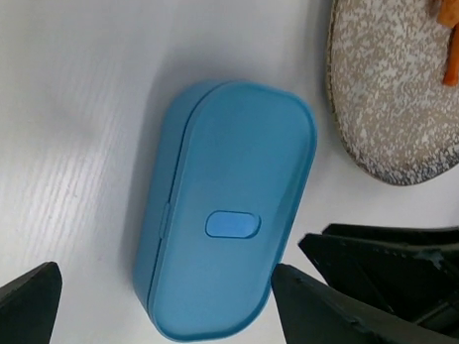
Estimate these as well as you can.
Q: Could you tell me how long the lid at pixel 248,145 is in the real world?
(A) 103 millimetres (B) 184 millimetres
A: (B) 184 millimetres
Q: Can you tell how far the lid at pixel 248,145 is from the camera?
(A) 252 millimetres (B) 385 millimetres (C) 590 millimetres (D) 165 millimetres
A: (A) 252 millimetres
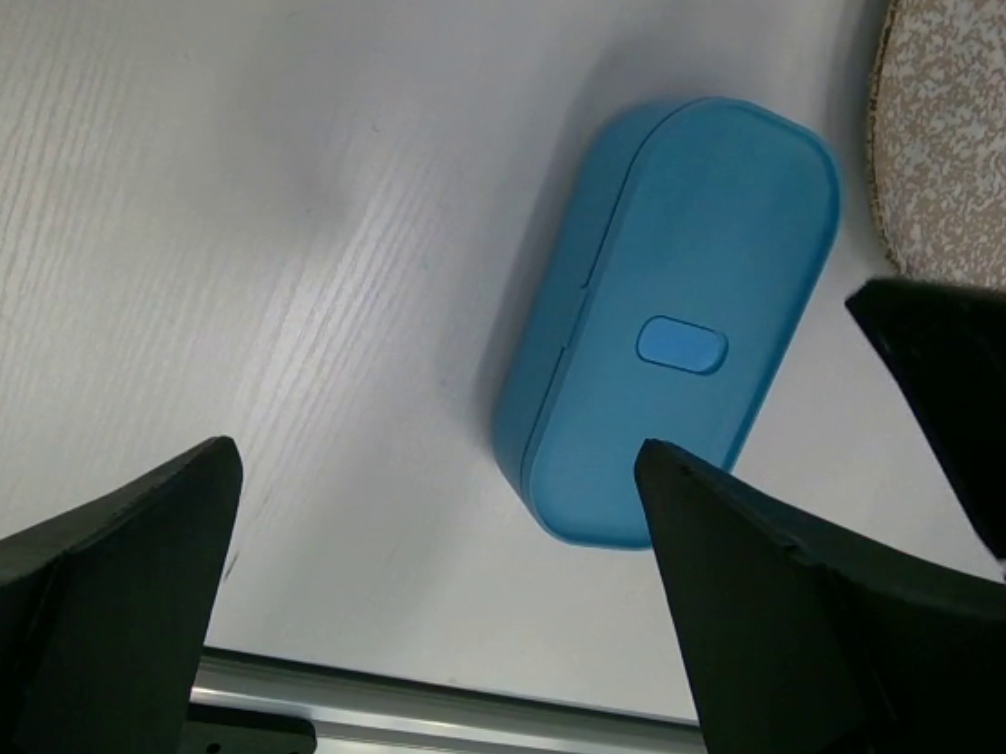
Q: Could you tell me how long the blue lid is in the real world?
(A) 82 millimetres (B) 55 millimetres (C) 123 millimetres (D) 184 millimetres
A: (D) 184 millimetres
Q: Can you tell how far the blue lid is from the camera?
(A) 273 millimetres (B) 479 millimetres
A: (A) 273 millimetres
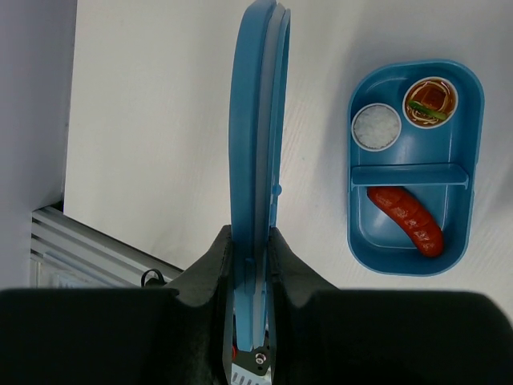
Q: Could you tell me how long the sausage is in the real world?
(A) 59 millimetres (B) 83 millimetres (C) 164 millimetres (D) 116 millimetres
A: (B) 83 millimetres
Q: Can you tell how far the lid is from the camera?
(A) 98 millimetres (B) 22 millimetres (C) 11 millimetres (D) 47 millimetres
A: (A) 98 millimetres
